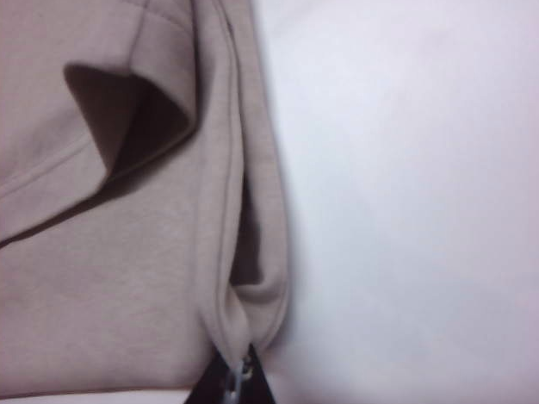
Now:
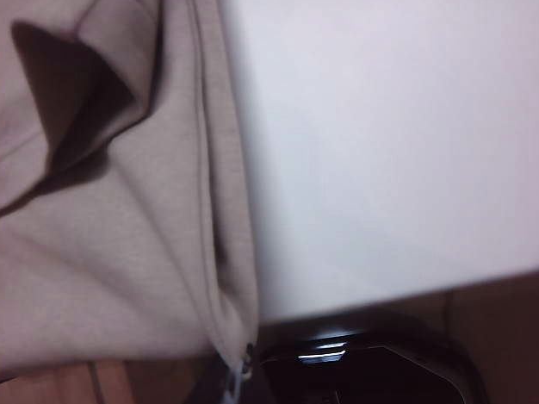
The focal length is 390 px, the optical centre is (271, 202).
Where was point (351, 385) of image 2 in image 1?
out of view
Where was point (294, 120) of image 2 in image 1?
out of view
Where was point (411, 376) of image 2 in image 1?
out of view
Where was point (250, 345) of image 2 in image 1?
on the gripper
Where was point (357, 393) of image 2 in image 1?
out of view
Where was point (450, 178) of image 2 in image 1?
out of view
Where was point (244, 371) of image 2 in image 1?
on the gripper
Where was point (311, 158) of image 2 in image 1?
out of view
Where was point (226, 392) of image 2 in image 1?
on the gripper
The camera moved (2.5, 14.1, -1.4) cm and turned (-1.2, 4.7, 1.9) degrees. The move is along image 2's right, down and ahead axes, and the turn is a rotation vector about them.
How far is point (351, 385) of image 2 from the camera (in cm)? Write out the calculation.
Same point in image 1: out of view, so can't triangulate
Depth ≈ 77.6 cm
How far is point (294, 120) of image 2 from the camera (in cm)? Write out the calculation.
Same point in image 1: out of view, so can't triangulate
Depth ≈ 11.8 cm
